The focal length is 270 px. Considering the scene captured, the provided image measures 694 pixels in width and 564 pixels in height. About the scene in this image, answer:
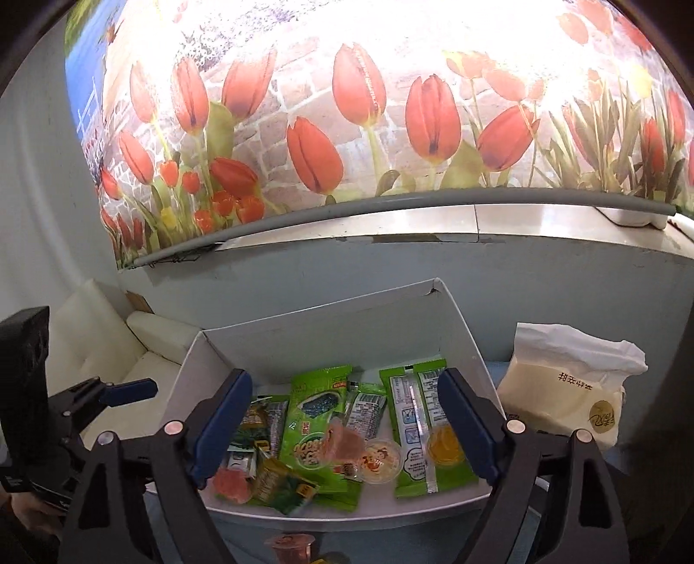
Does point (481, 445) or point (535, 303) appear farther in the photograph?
point (535, 303)

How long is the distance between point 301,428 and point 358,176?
28.9 cm

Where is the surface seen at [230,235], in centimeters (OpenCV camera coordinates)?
(-17.6, -10.0, 38.3)

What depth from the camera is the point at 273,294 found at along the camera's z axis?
51.0 centimetres

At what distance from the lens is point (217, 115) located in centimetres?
26.6

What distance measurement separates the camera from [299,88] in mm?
228

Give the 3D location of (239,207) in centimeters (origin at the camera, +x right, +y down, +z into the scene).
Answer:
(-15.5, -13.7, 36.1)

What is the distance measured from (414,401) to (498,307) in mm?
191

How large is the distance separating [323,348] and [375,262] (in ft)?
0.480

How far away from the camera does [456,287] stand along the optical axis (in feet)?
1.129

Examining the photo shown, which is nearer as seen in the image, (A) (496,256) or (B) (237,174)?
(A) (496,256)

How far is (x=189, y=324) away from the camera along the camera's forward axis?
2.565 feet

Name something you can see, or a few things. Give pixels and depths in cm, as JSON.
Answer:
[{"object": "small green packet", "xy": [278, 477], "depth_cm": 19.4}, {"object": "cream tissue pack", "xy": [564, 390], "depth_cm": 15.3}, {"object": "blurred pink jelly cup", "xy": [343, 443], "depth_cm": 23.3}, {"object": "seaweed packet", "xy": [315, 412], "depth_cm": 26.9}, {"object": "yellow jelly cup", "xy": [445, 445], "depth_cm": 20.6}, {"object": "white cardboard box", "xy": [330, 329], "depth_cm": 28.8}]

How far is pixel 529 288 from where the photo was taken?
29.5cm

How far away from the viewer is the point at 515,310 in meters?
0.324

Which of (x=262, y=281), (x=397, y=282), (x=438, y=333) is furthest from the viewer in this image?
(x=262, y=281)

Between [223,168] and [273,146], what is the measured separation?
9.3cm

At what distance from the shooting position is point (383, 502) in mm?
197
